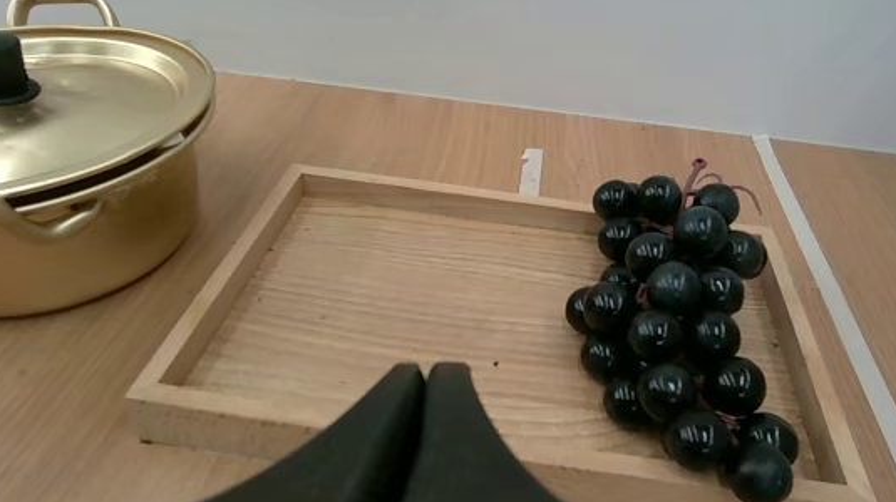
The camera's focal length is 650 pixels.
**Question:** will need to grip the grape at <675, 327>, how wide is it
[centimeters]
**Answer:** 1.8 cm

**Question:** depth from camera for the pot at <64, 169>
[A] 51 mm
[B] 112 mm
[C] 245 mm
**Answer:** C

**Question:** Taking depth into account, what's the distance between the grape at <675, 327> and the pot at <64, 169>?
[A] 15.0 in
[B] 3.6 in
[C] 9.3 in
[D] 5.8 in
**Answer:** C

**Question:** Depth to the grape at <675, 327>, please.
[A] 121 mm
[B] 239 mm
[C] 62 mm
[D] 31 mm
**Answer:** B

